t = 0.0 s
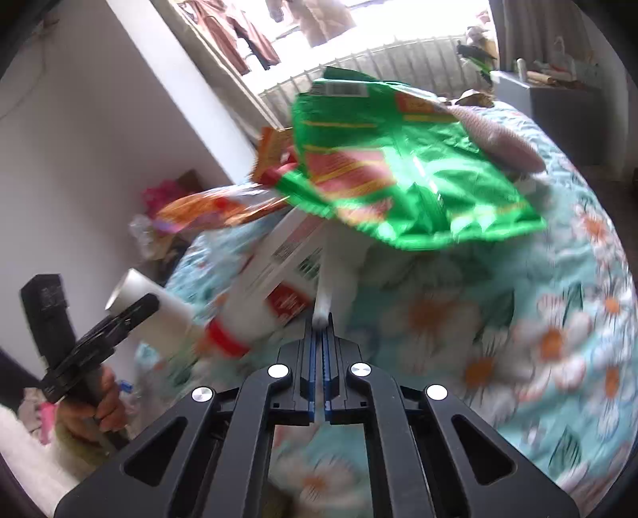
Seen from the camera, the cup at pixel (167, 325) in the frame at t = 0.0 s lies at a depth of 21.0 centimeters.
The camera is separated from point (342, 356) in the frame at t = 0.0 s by 8.7 centimeters.
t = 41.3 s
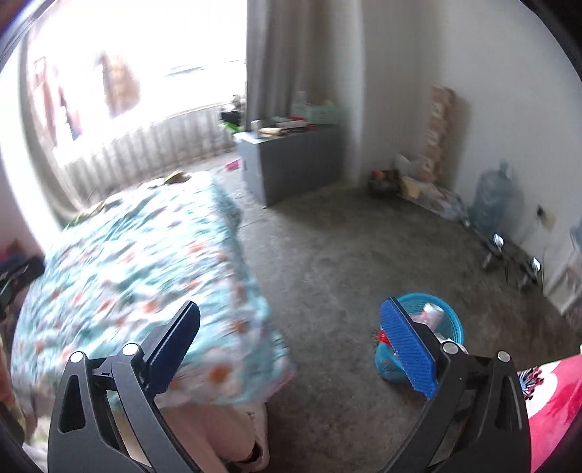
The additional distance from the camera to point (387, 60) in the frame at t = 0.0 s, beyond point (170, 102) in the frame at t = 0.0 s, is 73.8 centimeters.
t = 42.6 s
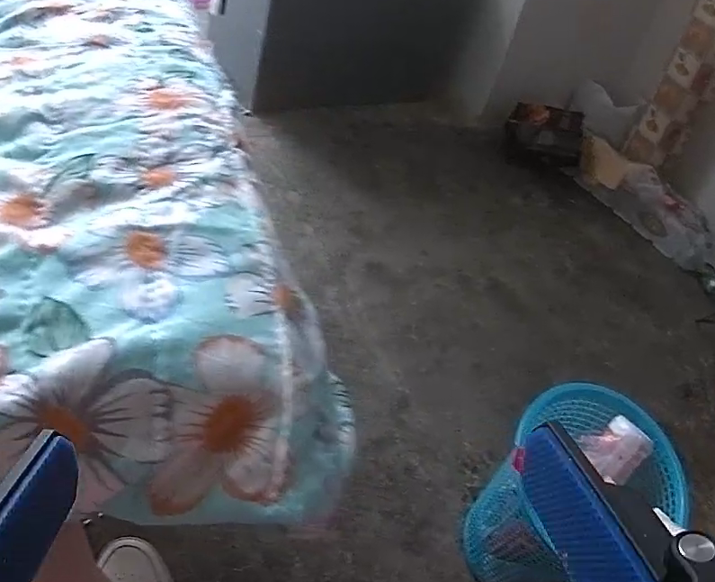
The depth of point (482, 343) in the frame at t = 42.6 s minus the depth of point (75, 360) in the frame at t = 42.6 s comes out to 79.0 centimeters.
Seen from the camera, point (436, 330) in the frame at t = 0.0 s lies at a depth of 15.5 centimeters.
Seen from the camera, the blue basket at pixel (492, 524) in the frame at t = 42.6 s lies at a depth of 60.2 centimeters.
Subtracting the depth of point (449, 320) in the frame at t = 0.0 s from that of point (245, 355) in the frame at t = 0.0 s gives 6.2 centimeters.
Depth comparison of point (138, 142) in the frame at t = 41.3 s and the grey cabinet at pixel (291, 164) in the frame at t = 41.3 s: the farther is point (138, 142) in the frame at t = 41.3 s.
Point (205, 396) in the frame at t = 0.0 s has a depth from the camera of 6.2 centimeters.
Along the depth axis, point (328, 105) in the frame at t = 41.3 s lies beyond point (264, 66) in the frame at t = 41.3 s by 17.2 centimeters.
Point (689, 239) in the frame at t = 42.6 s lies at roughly 132.0 centimeters from the camera.
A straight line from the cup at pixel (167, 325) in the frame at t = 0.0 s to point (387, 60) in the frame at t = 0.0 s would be 237.0 centimeters long.
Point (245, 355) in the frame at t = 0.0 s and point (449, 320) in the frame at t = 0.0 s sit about 18.1 centimeters from each other.
